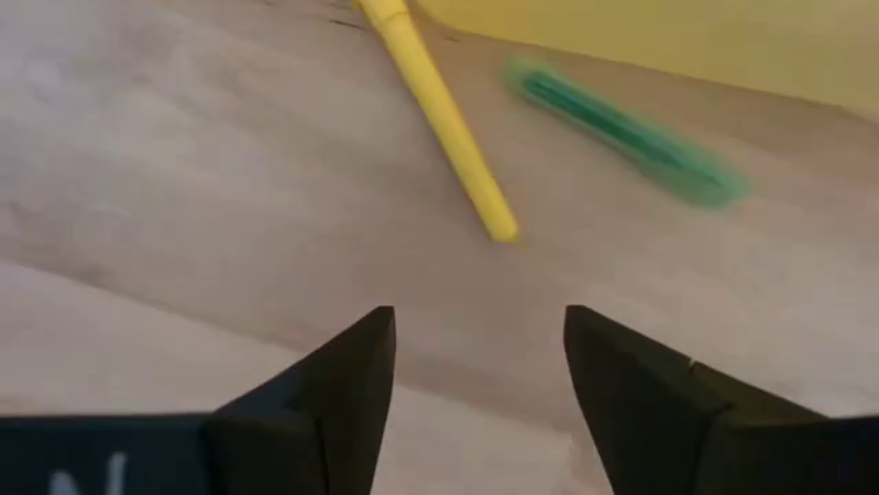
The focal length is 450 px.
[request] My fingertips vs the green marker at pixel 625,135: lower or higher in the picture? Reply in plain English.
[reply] In the picture, the fingertips appear lower than the green marker at pixel 625,135.
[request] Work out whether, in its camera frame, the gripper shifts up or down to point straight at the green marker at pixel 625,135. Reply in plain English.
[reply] Move the hand up.
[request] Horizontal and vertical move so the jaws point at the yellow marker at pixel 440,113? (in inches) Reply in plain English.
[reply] 0.4 inches to the left and 1.9 inches up in the tool frame.
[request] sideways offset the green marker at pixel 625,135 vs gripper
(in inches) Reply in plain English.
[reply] Roughly 2.0 inches to the right.
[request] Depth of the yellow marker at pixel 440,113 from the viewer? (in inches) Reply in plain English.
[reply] Roughly 5.5 inches.
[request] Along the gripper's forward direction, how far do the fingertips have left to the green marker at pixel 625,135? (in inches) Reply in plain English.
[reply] Around 2.2 inches forward.
